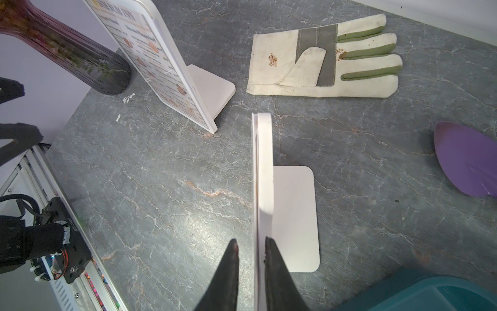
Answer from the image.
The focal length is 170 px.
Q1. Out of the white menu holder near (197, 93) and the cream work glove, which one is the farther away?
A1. the cream work glove

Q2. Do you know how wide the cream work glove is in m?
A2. 0.135 metres

